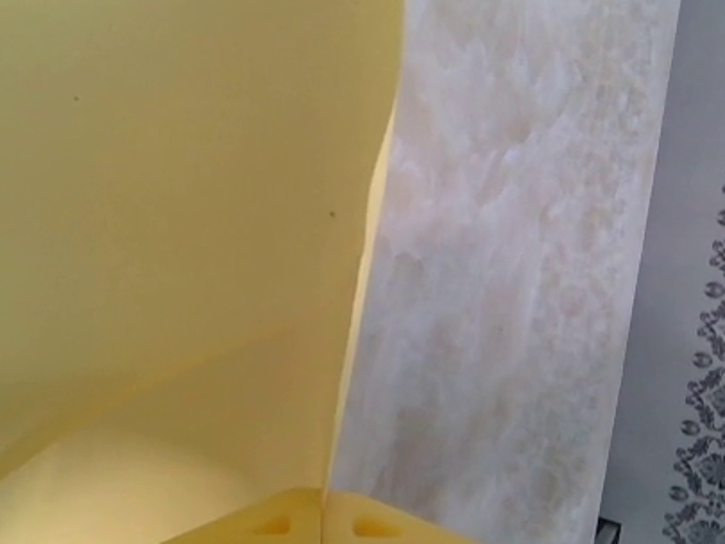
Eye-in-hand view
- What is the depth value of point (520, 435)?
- 32.9 centimetres
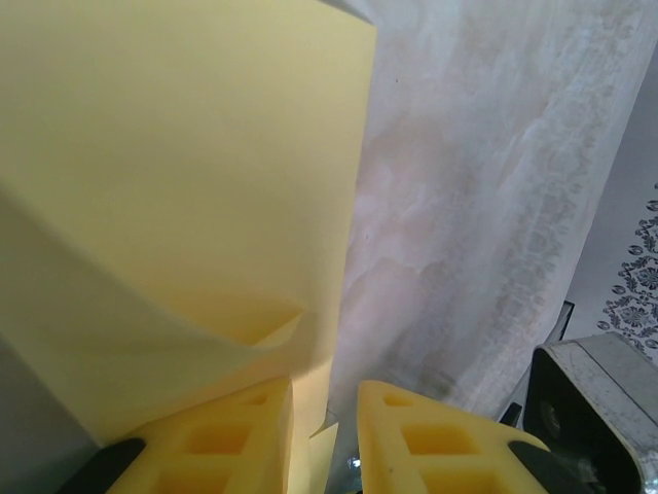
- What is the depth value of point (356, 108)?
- 8.2 centimetres
